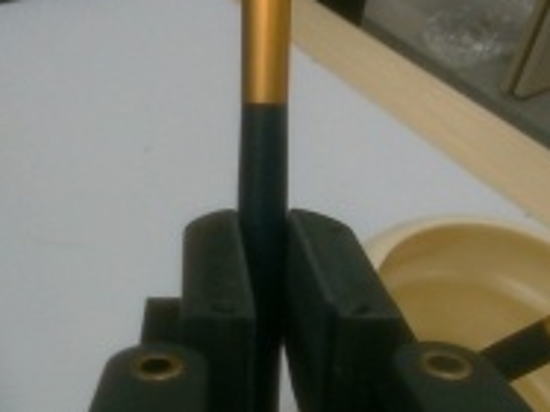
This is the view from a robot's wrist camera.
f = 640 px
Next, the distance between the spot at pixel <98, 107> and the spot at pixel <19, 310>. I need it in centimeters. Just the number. 17.2
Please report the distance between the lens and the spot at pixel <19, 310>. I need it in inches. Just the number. 11.4
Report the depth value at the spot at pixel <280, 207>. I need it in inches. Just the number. 3.6
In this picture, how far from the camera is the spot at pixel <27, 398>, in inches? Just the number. 10.1
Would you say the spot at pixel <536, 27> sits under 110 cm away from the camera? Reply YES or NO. NO
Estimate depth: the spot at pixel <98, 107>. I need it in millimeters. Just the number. 418
